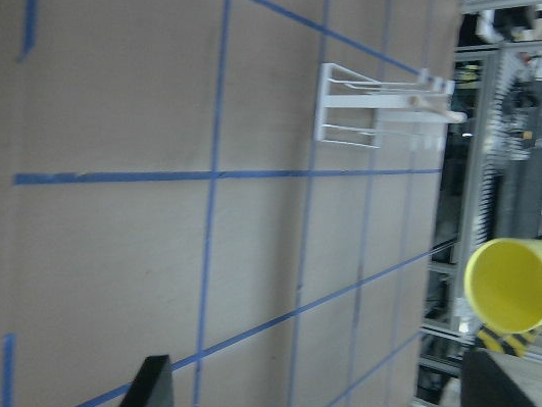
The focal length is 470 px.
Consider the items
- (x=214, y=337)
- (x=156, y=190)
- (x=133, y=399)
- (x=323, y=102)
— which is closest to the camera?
(x=133, y=399)

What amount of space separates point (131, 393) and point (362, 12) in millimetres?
902

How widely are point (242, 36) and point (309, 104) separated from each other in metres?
0.195

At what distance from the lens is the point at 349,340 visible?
1.027 meters

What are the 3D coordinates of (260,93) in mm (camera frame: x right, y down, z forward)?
(-15, -159, 680)

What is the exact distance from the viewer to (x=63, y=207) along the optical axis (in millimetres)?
461

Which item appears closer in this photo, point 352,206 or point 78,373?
point 78,373

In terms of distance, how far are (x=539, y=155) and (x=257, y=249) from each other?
160.1 centimetres

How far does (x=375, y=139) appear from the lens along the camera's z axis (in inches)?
39.40

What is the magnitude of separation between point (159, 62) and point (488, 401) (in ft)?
1.613

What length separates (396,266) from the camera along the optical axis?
1.194 metres

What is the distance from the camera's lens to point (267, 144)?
0.709 metres

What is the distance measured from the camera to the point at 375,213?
1.052 m

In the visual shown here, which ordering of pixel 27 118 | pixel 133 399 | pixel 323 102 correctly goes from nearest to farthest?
pixel 133 399 → pixel 27 118 → pixel 323 102

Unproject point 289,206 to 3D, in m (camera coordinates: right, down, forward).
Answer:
(0.030, 0.005, 0.777)

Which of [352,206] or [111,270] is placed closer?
[111,270]

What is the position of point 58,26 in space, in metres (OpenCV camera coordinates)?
(-0.195, -0.164, 0.434)

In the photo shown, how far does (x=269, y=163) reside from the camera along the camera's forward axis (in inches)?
28.34

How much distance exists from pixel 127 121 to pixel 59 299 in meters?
0.193

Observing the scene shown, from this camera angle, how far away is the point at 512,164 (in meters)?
1.934

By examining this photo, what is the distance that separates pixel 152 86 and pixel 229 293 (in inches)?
12.20

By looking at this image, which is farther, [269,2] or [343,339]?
[343,339]

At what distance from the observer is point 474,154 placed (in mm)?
1857
